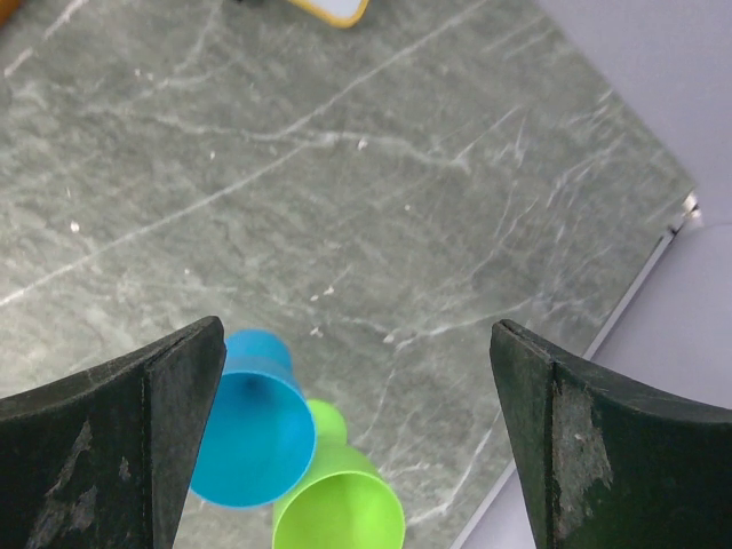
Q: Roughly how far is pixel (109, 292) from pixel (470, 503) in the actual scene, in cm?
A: 41.7
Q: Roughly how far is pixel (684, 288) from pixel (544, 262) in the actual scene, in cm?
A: 17.5
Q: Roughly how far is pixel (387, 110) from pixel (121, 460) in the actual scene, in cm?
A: 41.5
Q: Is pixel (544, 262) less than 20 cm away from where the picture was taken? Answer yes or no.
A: no
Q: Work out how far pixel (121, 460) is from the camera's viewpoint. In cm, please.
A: 8.5
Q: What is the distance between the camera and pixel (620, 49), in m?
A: 0.467
